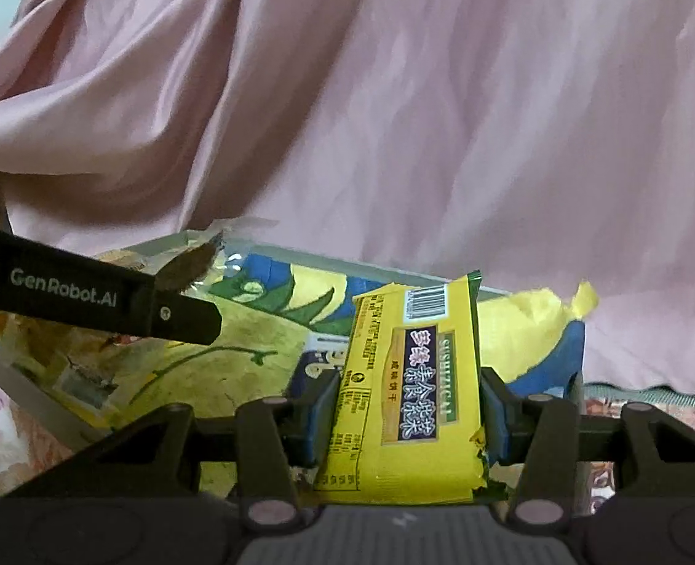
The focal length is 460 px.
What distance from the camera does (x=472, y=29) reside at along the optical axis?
0.348m

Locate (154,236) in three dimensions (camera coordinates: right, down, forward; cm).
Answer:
(-19.1, -4.4, 41.8)

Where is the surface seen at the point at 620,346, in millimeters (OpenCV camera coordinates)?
(257, 63, 375)

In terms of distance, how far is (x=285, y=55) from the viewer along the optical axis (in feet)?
1.257

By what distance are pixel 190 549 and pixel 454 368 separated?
94 millimetres

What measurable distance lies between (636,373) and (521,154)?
0.219 m

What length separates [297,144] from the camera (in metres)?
0.451

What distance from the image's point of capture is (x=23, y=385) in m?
0.168

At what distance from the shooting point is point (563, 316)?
0.901 ft

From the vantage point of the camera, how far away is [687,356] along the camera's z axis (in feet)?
1.158

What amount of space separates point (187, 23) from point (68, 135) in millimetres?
141

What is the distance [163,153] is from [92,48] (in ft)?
0.583

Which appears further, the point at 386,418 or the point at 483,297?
the point at 483,297

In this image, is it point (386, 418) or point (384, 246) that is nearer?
point (386, 418)

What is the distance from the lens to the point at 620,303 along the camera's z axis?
1.270 feet

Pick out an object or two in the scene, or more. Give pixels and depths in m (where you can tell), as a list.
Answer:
- yellow biscuit packet (413,383): 0.126 m
- meat packet (188,267)

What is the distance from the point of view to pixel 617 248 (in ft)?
1.197
